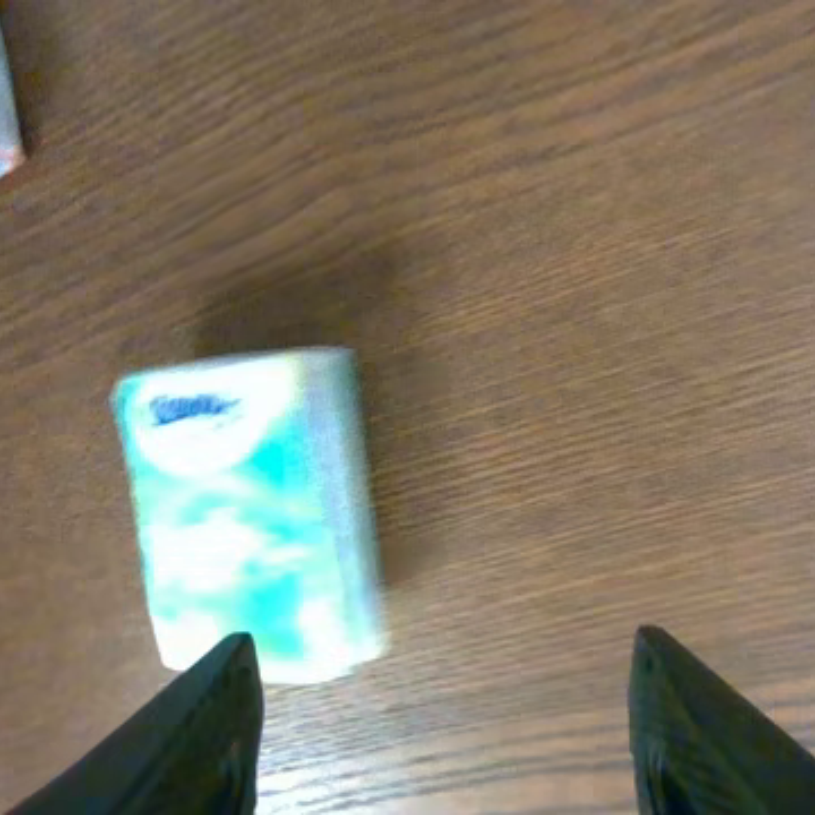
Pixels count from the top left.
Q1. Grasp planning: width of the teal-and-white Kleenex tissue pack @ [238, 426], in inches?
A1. 2.2 in

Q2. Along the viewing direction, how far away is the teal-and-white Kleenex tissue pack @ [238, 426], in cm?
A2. 15.5 cm

